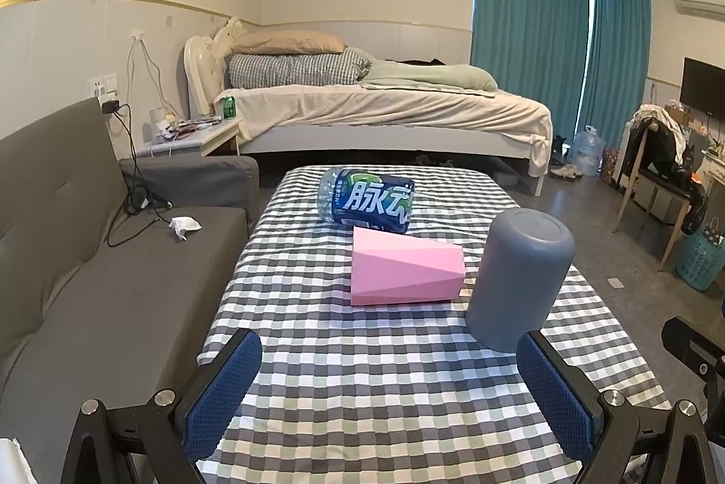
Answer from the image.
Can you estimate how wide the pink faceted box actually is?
Somewhere near 5.7 centimetres.
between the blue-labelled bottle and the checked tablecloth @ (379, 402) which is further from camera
The farther one is the blue-labelled bottle.
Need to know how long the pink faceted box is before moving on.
My estimate is 9.5 centimetres.
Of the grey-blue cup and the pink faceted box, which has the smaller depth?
The grey-blue cup is closer.
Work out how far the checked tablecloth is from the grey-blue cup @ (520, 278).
Approximately 12.8 centimetres.
